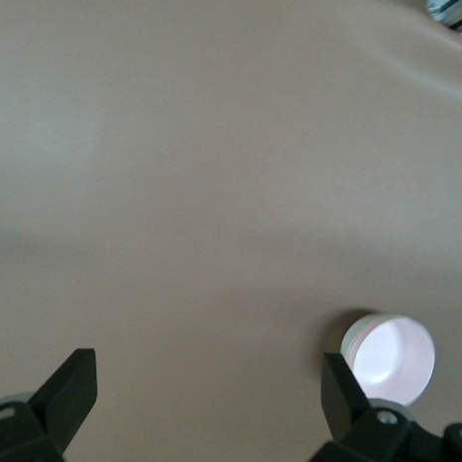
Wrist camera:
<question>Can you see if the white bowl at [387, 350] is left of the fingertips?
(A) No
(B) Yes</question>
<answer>A</answer>
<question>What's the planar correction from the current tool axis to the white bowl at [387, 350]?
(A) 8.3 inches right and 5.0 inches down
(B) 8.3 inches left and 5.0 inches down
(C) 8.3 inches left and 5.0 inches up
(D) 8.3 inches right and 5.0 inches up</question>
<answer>A</answer>
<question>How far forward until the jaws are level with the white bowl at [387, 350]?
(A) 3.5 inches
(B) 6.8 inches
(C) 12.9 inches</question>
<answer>C</answer>
